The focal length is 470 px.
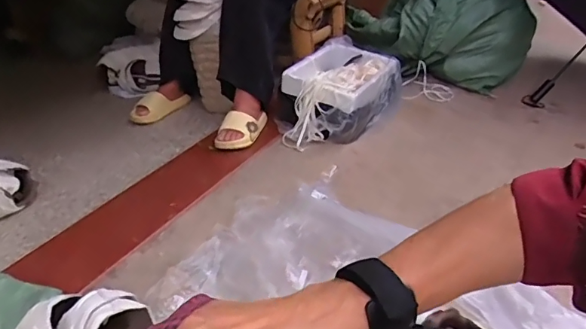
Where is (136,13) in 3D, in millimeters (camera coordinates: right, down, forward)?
(-712, -693, 2133)

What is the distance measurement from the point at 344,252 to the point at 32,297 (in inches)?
23.78

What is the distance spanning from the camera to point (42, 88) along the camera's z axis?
246.2cm

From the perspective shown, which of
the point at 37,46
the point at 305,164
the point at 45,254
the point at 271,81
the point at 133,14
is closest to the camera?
the point at 45,254

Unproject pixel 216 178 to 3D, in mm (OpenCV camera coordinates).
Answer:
(-198, 37, 1225)

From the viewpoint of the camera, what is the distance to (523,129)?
4.942ft

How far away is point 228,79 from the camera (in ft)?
4.605

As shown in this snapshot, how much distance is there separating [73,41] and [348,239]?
1843 mm

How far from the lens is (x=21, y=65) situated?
95.08 inches

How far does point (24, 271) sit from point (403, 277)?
941mm

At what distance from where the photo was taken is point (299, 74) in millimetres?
1392

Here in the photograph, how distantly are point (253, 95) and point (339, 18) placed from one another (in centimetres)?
53.8

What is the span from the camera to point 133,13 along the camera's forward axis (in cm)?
213.1

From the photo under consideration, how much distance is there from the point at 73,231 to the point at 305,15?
0.941m

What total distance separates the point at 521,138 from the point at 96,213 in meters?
1.259

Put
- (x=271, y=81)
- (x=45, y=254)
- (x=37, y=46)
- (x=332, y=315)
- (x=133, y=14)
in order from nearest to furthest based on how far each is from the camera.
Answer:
1. (x=332, y=315)
2. (x=45, y=254)
3. (x=271, y=81)
4. (x=133, y=14)
5. (x=37, y=46)

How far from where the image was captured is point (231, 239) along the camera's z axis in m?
1.043

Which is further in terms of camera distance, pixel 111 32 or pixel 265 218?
pixel 111 32

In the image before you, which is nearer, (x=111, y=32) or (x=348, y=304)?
(x=348, y=304)

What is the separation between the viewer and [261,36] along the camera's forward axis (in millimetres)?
1447

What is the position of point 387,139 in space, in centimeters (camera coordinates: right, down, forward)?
(27.9, -7.4, 137.0)

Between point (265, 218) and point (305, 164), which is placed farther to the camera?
point (305, 164)

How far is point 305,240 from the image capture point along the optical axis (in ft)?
3.415
